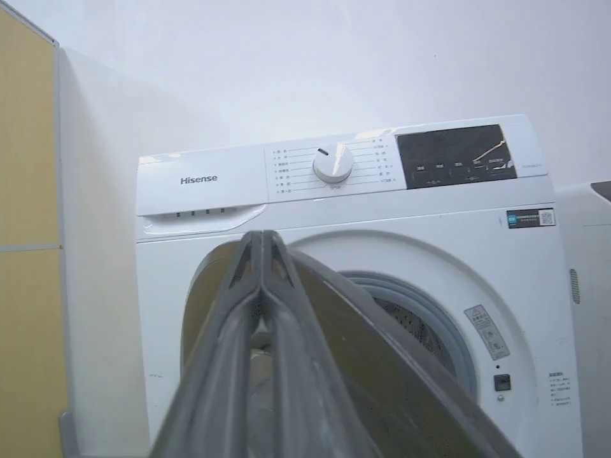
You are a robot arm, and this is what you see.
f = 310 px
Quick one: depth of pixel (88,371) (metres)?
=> About 0.935 m.
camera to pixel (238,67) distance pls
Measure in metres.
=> 0.962 m, roughly.
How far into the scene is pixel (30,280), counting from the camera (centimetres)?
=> The camera is 79.8 cm from pixel (30,280).
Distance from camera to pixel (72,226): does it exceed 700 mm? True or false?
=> True
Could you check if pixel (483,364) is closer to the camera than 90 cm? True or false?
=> True
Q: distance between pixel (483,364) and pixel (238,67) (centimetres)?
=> Best guess: 98.1 cm.
